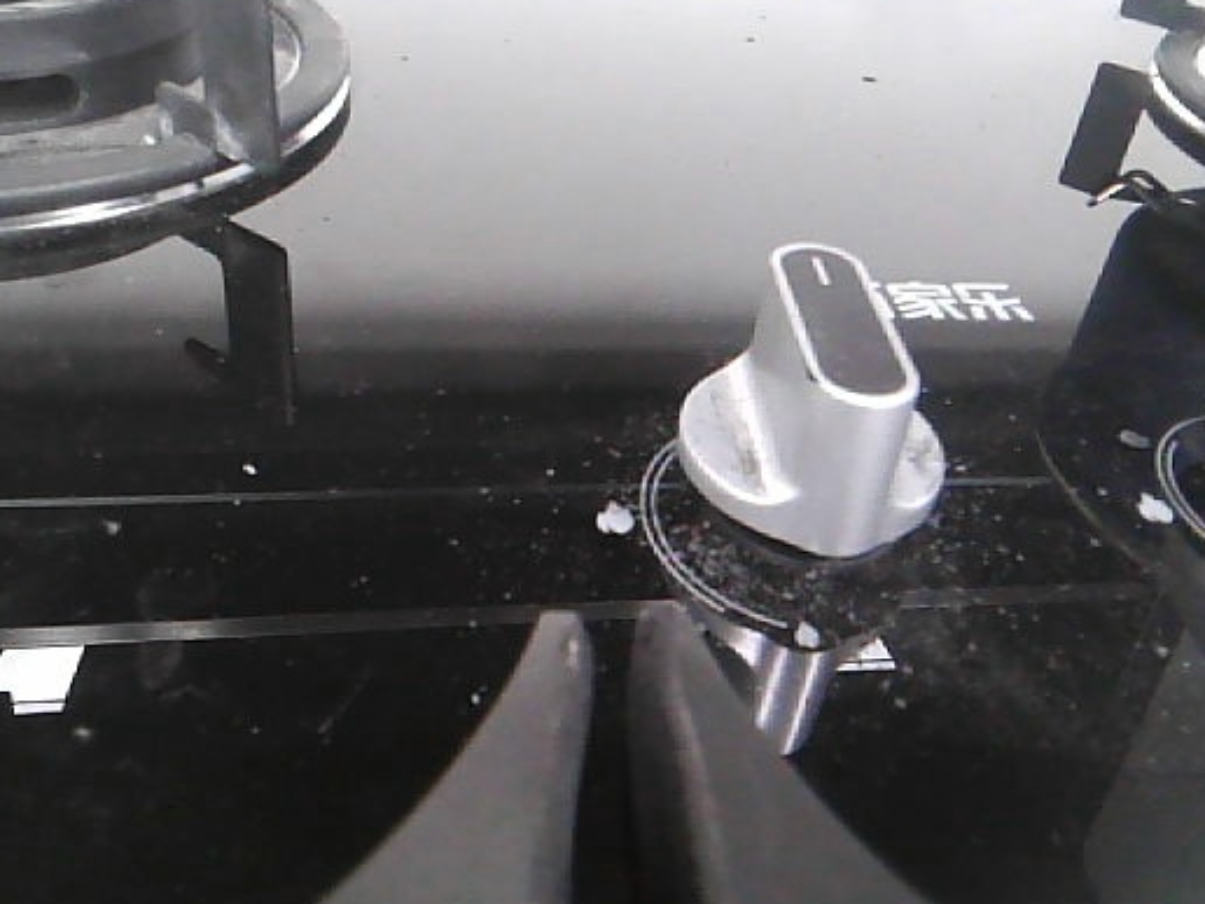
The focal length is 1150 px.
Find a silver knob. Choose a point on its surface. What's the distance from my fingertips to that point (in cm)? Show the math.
Where the fingertips would meet: at (613, 696), depth ≈ 11.6 cm
Silver knob: at (806, 440), depth ≈ 16.7 cm
Forward = object depth - fingertip depth = 16.7 - 11.6 = 5.1 cm
Right of the fingertips ≈ 2.8 cm
Down from the fingertips ≈ -2.3 cm
Straight-line distance = sqrt(forward^2 + right^2 + down^2) = sqrt(5.1^2 + 2.8^2 + (-2.3)^2) = 6.3 cm
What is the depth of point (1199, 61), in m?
0.393
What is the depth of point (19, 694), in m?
0.152
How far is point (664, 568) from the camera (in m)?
0.182
